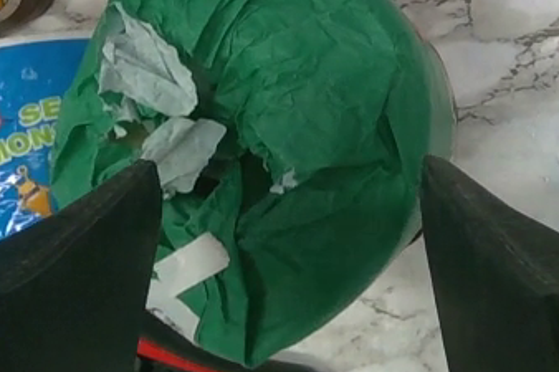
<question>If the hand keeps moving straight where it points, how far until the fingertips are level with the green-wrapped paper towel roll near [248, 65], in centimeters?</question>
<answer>2.3 centimeters</answer>
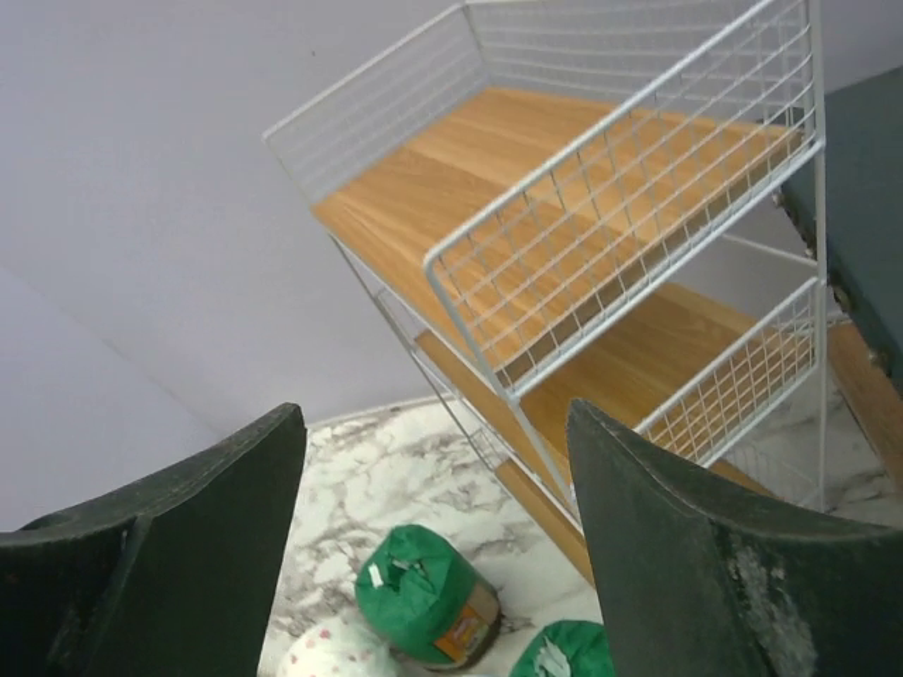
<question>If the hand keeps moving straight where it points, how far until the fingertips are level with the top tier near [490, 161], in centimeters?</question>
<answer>25.9 centimeters</answer>
